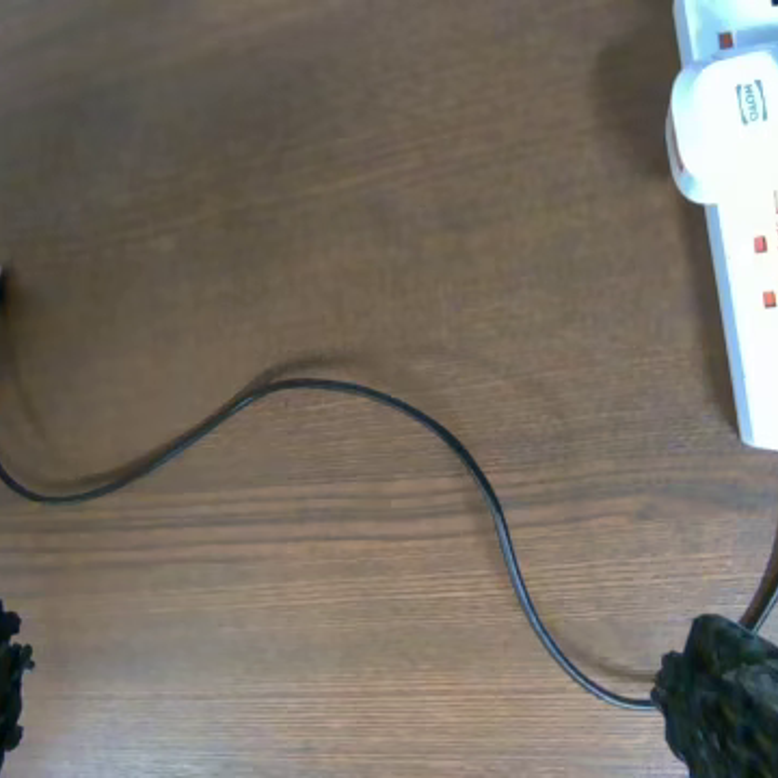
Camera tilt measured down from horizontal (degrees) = 76 deg
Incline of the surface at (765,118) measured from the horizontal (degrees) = 4 deg
